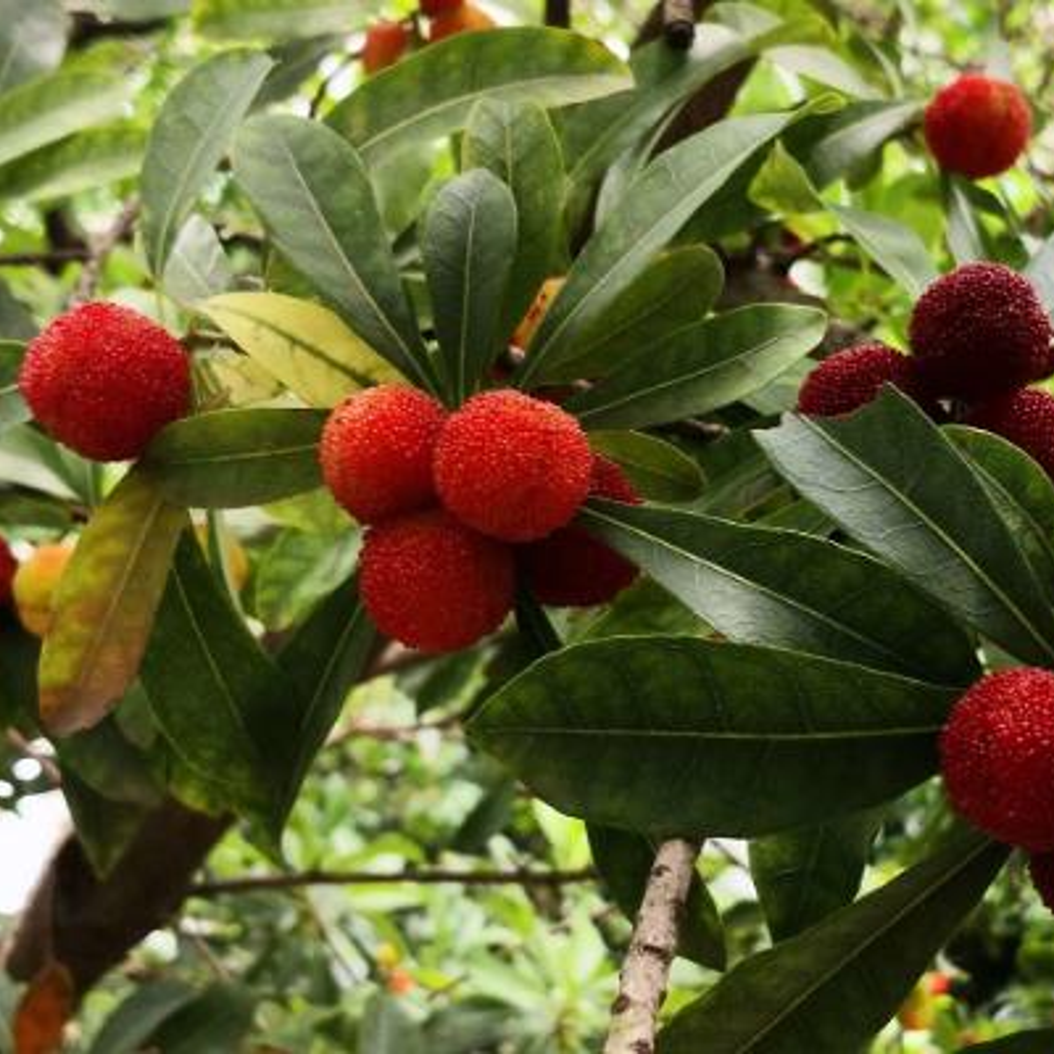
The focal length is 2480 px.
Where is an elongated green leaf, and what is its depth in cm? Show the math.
Pixel: (707, 733)
Edge pixels: (470, 728), (934, 739)
Span in the image = √((934 − 470)² + (739 − 728)²) = 464 px
Physical span ≈ 6.8 cm
Distance = focal length × physical span ÷ span in the image = 2480 × 6.8 ÷ 464 = 36.3 cm
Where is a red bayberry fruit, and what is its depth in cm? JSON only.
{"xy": [1036, 760], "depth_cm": 33.7}
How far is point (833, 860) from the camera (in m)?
0.43
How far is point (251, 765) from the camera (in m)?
0.48
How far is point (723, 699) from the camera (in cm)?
36.1
